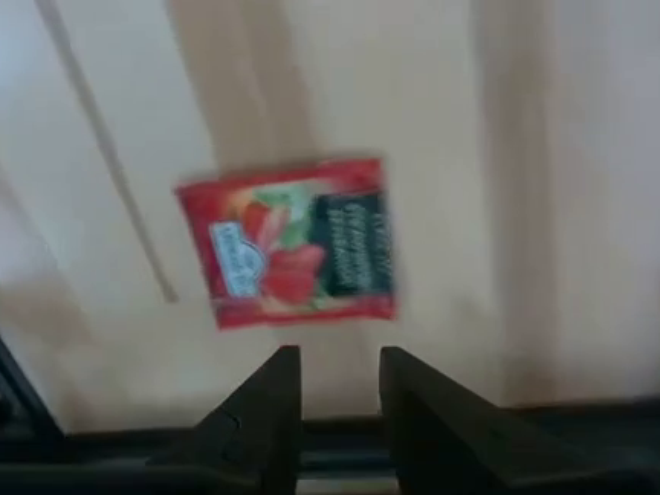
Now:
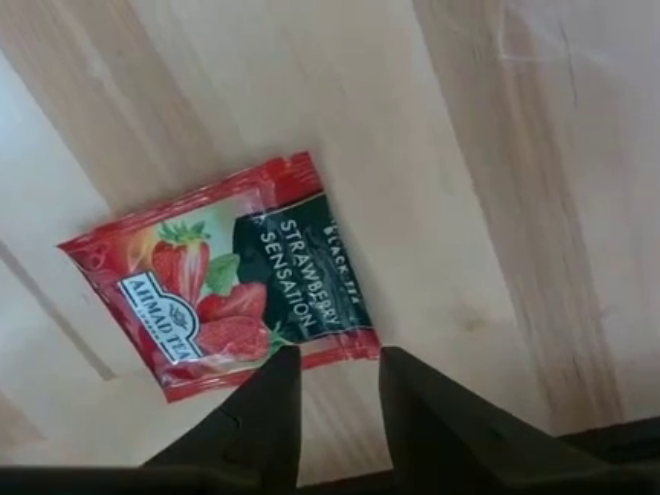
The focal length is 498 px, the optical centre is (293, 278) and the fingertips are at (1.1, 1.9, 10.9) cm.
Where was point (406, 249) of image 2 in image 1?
[431, 242]
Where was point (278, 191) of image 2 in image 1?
[350, 182]
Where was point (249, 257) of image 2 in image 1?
[317, 225]
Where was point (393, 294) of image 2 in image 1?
[414, 274]
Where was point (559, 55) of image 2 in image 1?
[563, 127]
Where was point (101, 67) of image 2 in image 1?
[245, 52]
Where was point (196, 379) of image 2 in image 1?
[247, 313]
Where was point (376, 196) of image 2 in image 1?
[418, 200]
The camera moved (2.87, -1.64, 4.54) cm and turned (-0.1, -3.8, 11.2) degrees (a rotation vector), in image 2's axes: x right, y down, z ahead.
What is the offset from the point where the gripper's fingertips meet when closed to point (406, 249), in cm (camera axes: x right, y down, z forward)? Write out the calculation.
Same point in image 1: (431, 242)
Lens distortion: small
With the camera's turn undone = (431, 242) rotated by (0.1, 3.8, -11.2) degrees = (457, 210)
Disparity in x = 457 − 406 = 51 px
Pixels from centre = 457 − 293 = 164 px
Depth = (focal length × move right − pixels from centre × move ahead) / disparity = (498 × 2.87 − 164 × 4.54) / 51 = (1429.26 − 744.56) / 51 = 684.7 / 51 = 13.4 cm
Right of the camera = (x − centre x) × depth / focal length = (406 − 293) × 13.4 / 498 = 3.0 cm
Down from the camera = (y − centre y) × depth / focal length = (249 − 278) × 13.4 / 498 = -0.8 cm
From the fingertips = (right, down, depth) − fingertips = (3.0, -0.8, 13.4) − (1.1, 1.9, 10.9) = (1.9, -2.7, 2.5) cm
If I closed now, would that point be between the fingertips? no
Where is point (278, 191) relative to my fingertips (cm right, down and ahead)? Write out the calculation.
Same point in image 1: (350, 182)
Lens distortion: small
With the camera's turn undone = (350, 182) rotated by (0.1, 3.8, -11.2) degrees = (363, 168)
Disparity in x = 363 − 278 = 85 px
Pixels from centre = 363 − 293 = 70 px
Depth = (focal length × move right − pixels from centre × move ahead) / disparity = (498 × 2.87 − 70 × 4.54) / 85 = (1429.26 − 317.8) / 85 = 1111.46 / 85 = 13.1 cm
Right of the camera = (x − centre x) × depth / focal length = (278 − 293) × 13.1 / 498 = -0.4 cm
Down from the camera = (y − centre y) × depth / focal length = (191 − 278) × 13.1 / 498 = -2.3 cm
From the fingertips = (right, down, depth) − fingertips = (-0.4, -2.3, 13.1) − (1.1, 1.9, 10.9) = (-1.5, -4.2, 2.2) cm
If I closed now, would that point be between the fingertips? no
